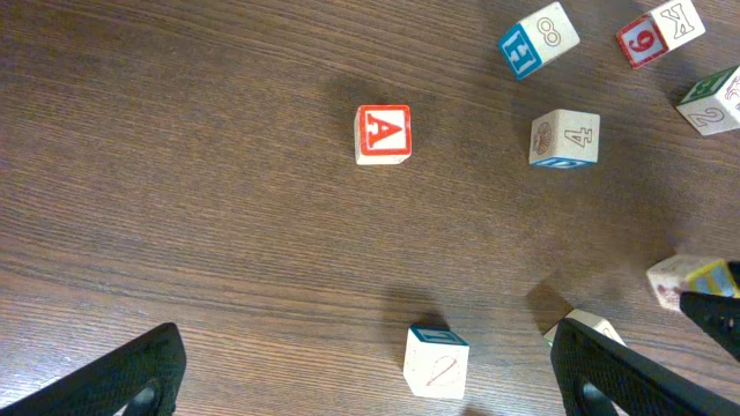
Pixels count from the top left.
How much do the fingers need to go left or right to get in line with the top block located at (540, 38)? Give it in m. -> Something like 0.105 meters to the right.
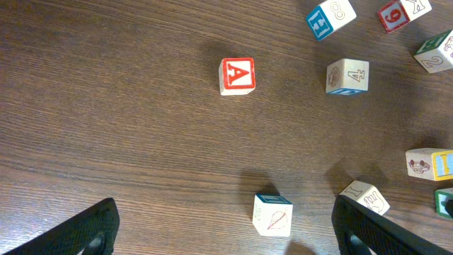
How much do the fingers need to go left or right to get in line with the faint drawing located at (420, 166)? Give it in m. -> Something like 0.218 meters to the right.
